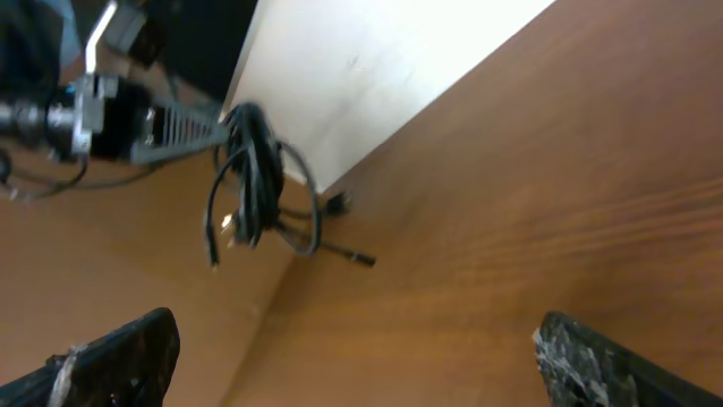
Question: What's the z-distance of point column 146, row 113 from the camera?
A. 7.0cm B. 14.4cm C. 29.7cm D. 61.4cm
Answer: C

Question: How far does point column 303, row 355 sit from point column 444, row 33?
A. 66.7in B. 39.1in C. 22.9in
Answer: C

